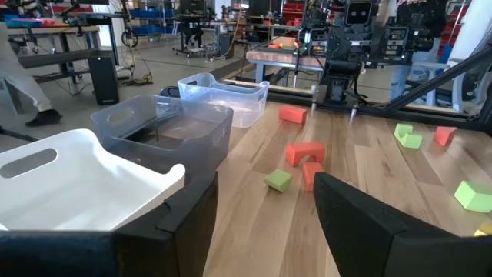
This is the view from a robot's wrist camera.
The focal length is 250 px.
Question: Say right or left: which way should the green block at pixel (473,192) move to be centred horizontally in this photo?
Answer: left

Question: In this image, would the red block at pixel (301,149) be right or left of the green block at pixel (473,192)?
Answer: left

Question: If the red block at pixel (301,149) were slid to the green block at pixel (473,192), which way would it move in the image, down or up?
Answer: down

